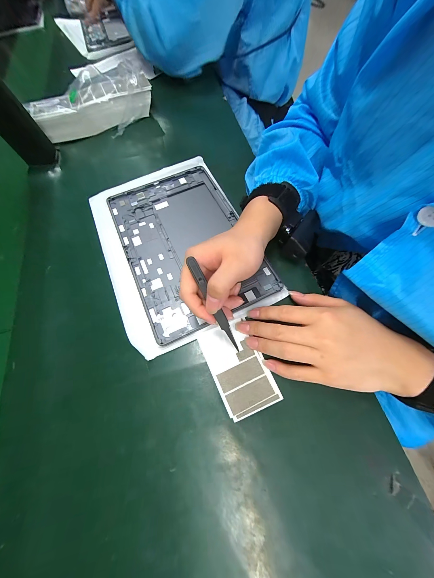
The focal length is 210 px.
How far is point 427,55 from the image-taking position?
5.68 inches

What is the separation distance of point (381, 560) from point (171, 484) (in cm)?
18.7

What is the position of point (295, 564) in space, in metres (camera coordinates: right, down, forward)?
(0.066, 0.231, 0.178)

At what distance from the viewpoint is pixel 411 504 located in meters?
0.19

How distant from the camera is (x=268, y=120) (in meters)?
0.70

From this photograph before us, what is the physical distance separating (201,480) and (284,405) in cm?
10.7

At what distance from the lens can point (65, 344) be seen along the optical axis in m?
0.26

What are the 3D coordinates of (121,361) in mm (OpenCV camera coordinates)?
(-110, 84, 246)

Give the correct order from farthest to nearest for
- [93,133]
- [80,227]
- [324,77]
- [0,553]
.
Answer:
[93,133], [80,227], [324,77], [0,553]

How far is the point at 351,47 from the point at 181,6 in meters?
0.38

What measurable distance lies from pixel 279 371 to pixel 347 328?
80 mm

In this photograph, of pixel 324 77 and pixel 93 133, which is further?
pixel 93 133

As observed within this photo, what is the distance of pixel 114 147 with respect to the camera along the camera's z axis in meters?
0.43

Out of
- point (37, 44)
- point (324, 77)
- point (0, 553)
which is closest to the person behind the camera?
point (0, 553)

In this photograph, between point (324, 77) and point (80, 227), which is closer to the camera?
point (324, 77)

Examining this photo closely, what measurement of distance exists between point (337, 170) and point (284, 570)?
1.270 ft

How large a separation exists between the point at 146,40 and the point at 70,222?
425mm

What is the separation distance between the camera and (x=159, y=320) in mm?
258

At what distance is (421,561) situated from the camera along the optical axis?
17.6 cm

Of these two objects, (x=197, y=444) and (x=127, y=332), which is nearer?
(x=197, y=444)

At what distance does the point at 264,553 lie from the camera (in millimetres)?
179

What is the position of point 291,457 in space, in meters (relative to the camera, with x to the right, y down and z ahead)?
(0.073, 0.166, 0.209)

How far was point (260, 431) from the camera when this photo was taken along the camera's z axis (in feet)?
0.70
